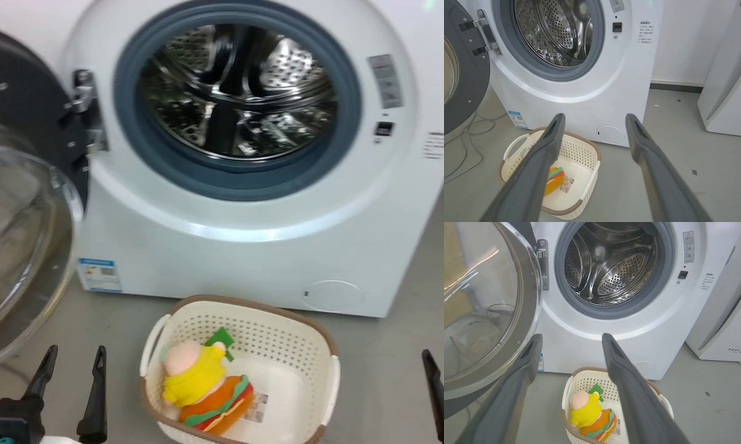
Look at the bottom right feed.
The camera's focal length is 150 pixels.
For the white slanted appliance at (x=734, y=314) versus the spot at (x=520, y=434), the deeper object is the white slanted appliance at (x=734, y=314).
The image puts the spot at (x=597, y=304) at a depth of 525 millimetres.
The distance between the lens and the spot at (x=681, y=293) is 489 millimetres.
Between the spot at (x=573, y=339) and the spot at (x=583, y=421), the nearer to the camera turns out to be the spot at (x=583, y=421).
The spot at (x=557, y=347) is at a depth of 575 millimetres.
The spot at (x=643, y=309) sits 518 millimetres from the camera.
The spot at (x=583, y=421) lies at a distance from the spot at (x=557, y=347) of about 264 millimetres.
